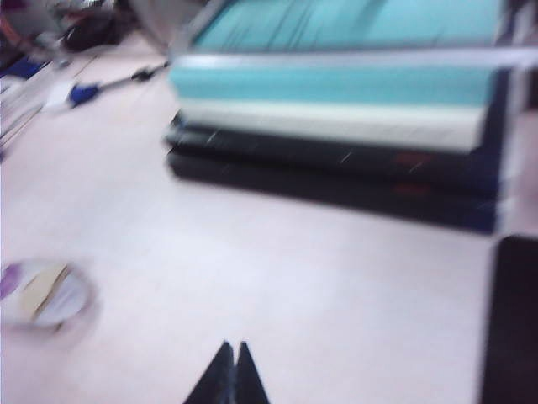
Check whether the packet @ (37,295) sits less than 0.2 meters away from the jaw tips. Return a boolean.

false

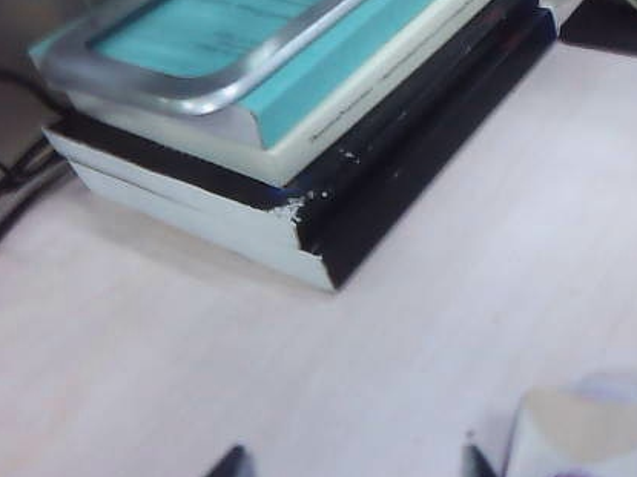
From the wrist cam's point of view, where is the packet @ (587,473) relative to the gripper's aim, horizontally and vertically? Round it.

0.07 meters to the right, then 0.13 meters down

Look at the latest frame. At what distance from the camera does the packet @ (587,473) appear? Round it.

0.25 meters

